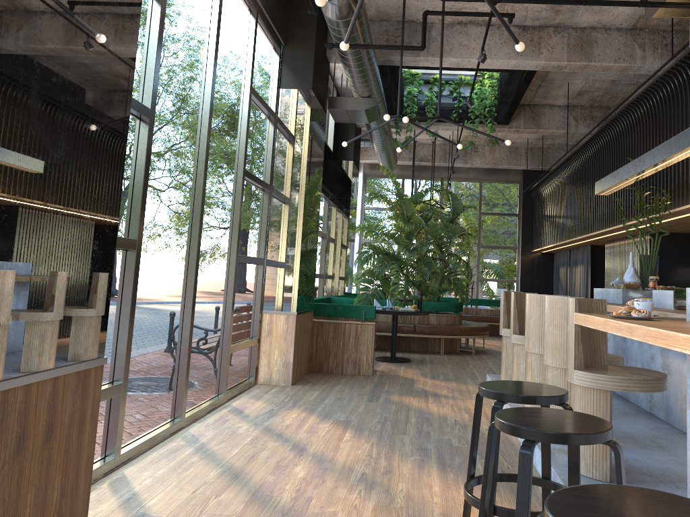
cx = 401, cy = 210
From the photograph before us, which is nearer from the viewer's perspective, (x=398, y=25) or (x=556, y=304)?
(x=556, y=304)

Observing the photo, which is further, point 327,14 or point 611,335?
point 611,335

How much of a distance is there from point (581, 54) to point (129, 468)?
652cm

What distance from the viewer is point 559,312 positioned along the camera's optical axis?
162 inches

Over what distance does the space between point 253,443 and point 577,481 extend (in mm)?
2573

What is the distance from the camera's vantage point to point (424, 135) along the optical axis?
529 inches

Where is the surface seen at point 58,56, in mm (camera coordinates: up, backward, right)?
(559, -2171, -1249)

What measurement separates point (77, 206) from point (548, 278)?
13.0 meters

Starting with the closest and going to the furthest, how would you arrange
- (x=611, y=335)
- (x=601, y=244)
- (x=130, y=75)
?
(x=130, y=75) → (x=611, y=335) → (x=601, y=244)

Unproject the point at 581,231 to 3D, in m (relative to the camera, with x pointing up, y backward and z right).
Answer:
(-0.36, -10.03, 3.01)

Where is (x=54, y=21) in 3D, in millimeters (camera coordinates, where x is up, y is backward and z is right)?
(680, -2143, -1245)

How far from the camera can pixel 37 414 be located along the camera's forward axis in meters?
2.14

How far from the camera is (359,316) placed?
7.48 meters

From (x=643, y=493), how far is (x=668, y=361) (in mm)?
3826

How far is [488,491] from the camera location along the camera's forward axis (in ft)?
7.41

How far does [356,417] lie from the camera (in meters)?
5.07

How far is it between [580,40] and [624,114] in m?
1.14

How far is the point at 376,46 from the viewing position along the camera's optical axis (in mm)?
5518

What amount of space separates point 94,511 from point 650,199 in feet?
20.5

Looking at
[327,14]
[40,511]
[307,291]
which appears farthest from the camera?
[307,291]

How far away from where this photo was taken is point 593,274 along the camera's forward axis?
37.0 feet

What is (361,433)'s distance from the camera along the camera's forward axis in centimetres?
457

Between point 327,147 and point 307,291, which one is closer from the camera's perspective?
point 307,291
